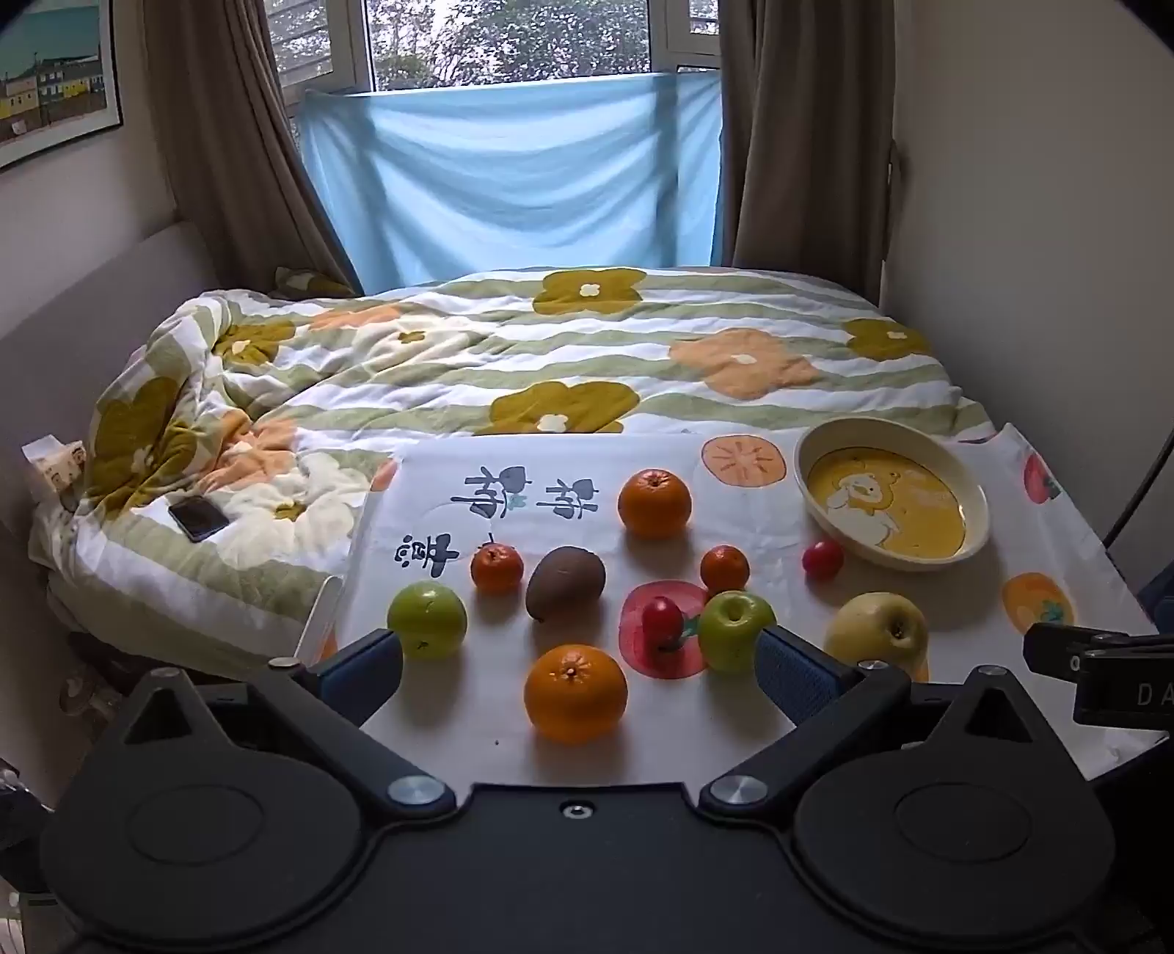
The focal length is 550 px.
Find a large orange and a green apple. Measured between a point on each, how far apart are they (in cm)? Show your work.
Large orange: at (577, 690), depth ≈ 29.6 cm
Green apple: at (731, 621), depth ≈ 33.0 cm
Difference across the image ≈ 10.2 cm
Depth difference = 33.0 - 29.6 = 3.4 cm
Total distance = √(difference across the image² + depth difference²) = √(10.2² + 3.4²) = 10.8 cm
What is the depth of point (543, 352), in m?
1.090
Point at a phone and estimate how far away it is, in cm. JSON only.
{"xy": [197, 514], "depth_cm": 77.8}
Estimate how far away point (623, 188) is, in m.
1.486
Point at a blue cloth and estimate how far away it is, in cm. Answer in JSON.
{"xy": [601, 170], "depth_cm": 144.8}
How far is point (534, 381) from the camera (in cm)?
100.1
